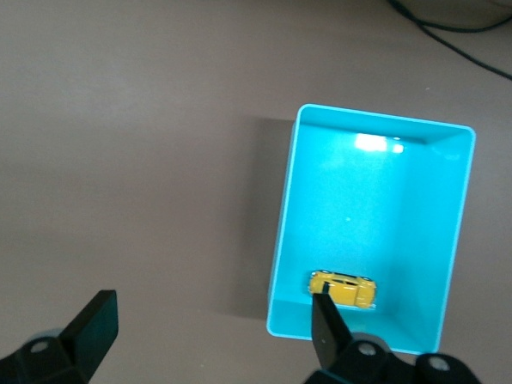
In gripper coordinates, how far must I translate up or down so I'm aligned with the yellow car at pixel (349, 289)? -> 15.6 cm down.
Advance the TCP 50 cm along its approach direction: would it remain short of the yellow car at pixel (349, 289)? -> No
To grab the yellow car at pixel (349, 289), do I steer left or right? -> Right.
